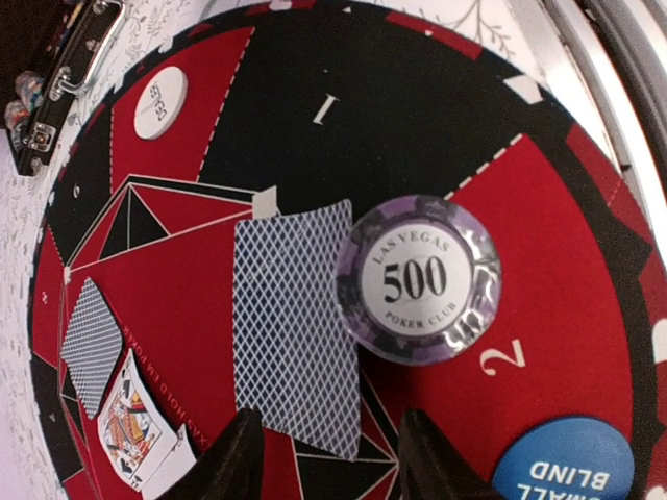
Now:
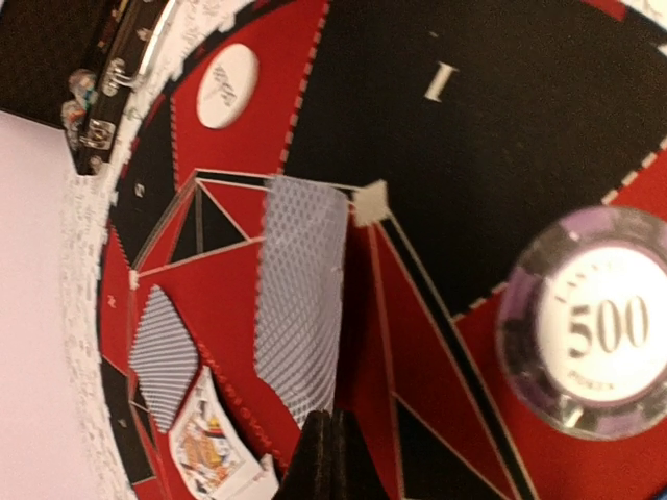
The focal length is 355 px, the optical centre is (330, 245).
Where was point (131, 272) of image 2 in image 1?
[65, 268]
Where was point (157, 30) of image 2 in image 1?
[104, 43]
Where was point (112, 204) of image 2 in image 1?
[48, 205]
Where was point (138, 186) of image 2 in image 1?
[75, 188]
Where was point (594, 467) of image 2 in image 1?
[450, 417]
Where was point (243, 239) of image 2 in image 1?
[165, 234]
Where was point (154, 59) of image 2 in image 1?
[98, 70]
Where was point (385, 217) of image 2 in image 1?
[275, 214]
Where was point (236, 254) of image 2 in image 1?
[158, 248]
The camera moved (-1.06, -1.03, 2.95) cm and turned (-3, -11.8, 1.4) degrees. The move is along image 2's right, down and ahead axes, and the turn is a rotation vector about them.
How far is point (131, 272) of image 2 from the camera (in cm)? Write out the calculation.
Same point in image 1: (65, 268)
Lens distortion: too large to triangulate
Depth ≈ 23.7 cm
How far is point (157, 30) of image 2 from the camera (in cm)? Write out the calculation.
Same point in image 1: (104, 43)
Lens distortion: too large to triangulate
Depth ≈ 26.1 cm
